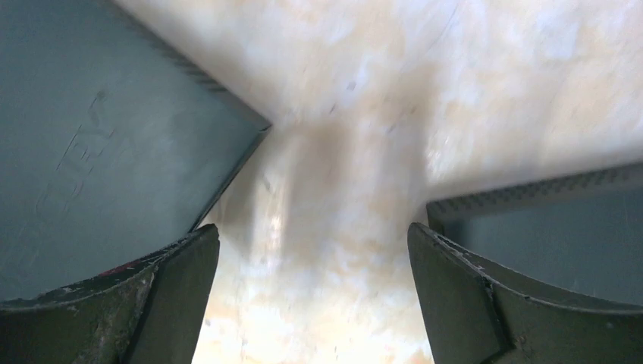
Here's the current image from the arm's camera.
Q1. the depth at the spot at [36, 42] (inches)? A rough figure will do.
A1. About 5in

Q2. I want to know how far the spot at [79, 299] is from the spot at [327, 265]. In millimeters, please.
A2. About 108mm

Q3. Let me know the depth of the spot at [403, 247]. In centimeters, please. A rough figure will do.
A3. About 15cm

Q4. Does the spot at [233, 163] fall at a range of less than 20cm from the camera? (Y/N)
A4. Y

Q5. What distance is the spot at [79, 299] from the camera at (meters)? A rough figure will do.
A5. About 0.06m

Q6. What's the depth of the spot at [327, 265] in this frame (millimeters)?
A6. About 158mm

